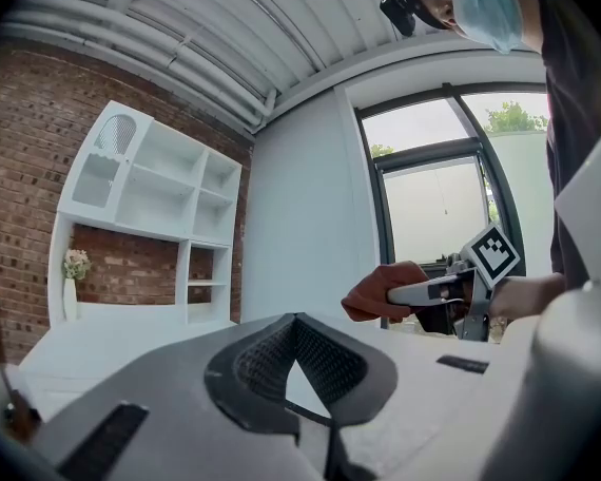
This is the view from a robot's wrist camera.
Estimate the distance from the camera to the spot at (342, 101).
approx. 110.0 cm
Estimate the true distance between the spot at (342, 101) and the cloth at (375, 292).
approx. 156.8 cm
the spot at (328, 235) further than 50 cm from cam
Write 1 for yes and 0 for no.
1
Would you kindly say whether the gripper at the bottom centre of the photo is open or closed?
It is open
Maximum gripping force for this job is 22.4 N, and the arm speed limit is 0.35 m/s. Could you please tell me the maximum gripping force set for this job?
The maximum gripping force for this job is 22.4 N.
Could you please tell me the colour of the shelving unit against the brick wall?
White
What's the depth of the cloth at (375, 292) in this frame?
approx. 23.4 cm
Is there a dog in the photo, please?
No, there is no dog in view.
